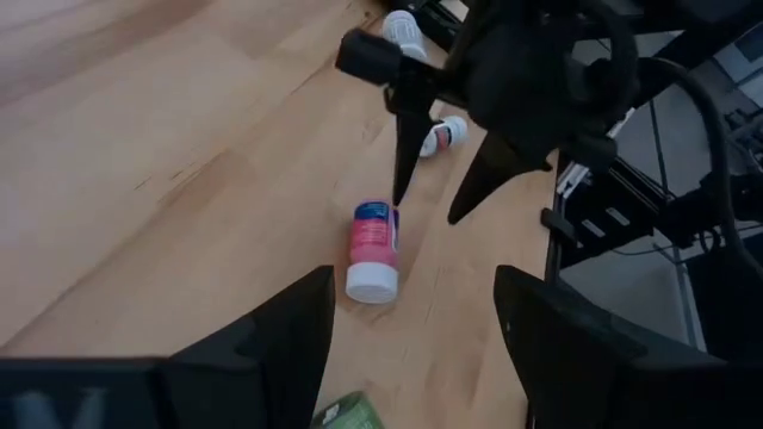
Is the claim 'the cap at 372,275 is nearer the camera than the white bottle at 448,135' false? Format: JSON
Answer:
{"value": "no"}
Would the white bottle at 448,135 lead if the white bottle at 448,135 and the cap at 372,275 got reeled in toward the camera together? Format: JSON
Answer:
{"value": "no"}
